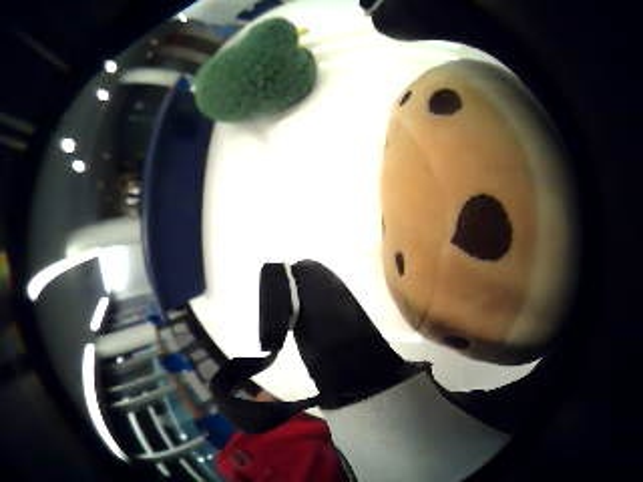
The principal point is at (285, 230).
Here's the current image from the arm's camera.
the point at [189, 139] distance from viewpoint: 7.7 in
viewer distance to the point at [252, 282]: 7.3 in
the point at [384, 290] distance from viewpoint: 3.9 in
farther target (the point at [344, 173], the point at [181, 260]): The point at [181, 260]
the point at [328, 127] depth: 4.5 in
